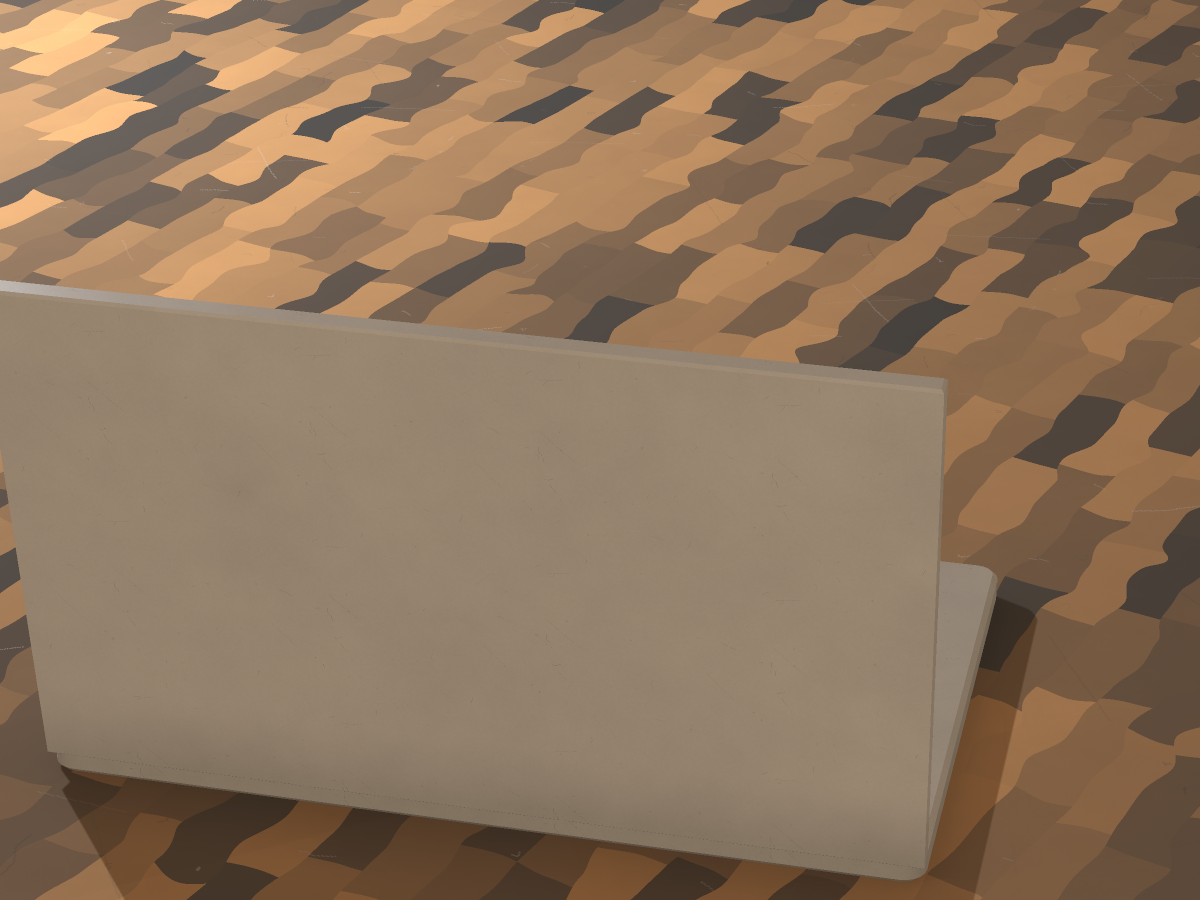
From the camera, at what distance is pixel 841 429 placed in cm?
99.7

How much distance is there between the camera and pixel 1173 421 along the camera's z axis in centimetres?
141.6

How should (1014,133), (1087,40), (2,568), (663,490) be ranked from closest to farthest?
(663,490) < (2,568) < (1014,133) < (1087,40)

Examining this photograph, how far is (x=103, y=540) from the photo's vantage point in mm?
1089

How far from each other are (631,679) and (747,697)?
1.52 inches

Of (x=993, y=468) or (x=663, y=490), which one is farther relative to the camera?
(x=993, y=468)

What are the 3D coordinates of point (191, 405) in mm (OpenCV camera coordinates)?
(-130, -14, 1048)

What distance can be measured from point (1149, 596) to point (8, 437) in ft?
1.504

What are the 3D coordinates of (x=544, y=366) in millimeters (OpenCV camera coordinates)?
(-17, -26, 1008)

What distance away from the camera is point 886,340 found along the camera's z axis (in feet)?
4.885

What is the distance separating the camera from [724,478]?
3.336 feet

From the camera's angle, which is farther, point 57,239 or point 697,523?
point 57,239

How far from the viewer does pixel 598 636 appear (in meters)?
1.064

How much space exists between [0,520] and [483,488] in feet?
1.148

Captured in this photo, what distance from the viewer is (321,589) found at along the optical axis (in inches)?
42.50

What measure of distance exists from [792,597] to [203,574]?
7.81 inches

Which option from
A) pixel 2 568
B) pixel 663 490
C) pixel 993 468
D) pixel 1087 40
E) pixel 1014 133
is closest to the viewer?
pixel 663 490

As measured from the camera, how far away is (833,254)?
1.578m

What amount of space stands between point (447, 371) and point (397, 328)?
0.020m

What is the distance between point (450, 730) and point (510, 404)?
138 mm

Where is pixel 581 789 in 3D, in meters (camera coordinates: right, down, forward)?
(-0.006, 0.114, 1.104)

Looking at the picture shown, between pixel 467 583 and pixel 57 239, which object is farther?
pixel 57 239

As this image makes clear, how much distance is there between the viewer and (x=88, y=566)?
1097 millimetres
